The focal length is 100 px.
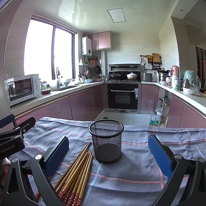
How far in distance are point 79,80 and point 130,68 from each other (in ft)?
4.702

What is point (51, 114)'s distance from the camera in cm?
86.8

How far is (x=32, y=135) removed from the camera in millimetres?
347

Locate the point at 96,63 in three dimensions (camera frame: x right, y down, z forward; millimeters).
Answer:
(-200, -1198, 2749)

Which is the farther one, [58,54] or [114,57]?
[114,57]

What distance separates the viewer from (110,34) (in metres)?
2.241

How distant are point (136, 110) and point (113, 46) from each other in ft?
6.472

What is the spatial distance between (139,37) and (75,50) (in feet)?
5.997

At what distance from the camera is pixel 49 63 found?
1.529m

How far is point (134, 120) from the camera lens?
77.57 inches

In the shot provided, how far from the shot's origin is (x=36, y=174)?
41 millimetres

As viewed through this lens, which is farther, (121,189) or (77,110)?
(77,110)

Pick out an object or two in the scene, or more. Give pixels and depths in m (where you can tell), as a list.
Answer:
- black mesh cup (106, 141)
- checked cloth (138, 182): 0.155 m

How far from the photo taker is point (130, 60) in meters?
2.527

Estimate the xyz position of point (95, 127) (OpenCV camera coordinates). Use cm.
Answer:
(-2.0, 6.6, 26.0)

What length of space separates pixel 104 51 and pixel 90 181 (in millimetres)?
2989

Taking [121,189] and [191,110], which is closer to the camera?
[121,189]

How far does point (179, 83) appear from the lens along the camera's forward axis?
1088 millimetres
